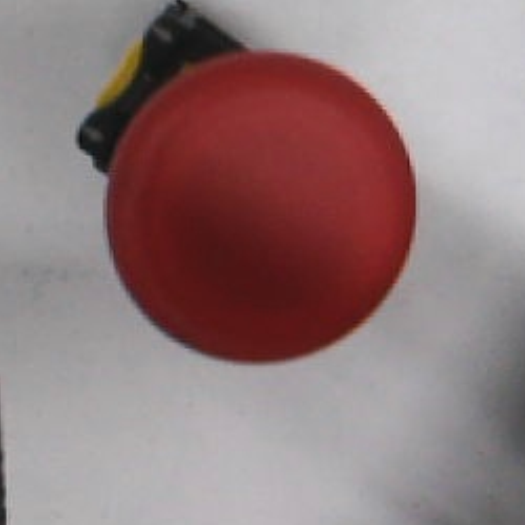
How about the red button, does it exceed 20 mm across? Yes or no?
yes

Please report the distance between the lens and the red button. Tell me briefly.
Roughly 123 mm.

